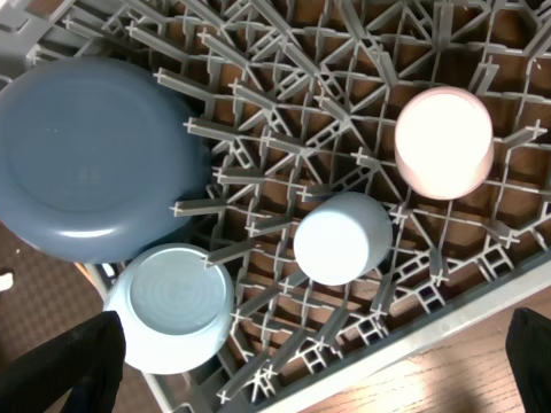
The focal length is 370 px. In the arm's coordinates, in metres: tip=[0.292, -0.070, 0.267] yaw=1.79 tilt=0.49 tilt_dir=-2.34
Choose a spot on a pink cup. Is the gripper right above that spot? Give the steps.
Pink cup: at (444, 148)
Going straight down, the gripper lands at: (398, 235)
Error right in the picture ~ 0.036 m
Error up in the picture ~ 0.066 m
Picture right, in the arm's axes = (cos(yaw), sin(yaw)) = (cos(1.79), sin(1.79)) = (-0.217, 0.976)
Picture up, in the arm's axes = (-sin(yaw), cos(yaw)) = (-0.976, -0.217)
Move = error right * picture right + error up * picture up = 0.036 * (-0.217, 0.976) + 0.066 * (-0.976, -0.217) = (-0.072, 0.021) m
Target = tip + move = (0.292, -0.070) + (-0.072, 0.021) = (0.220, -0.049) m
Distance to move = sqrt((-0.072)**2 + 0.021**2) = 0.075 m
Lined up (within 0.02 m)? 0.075 >= 0.02, so no
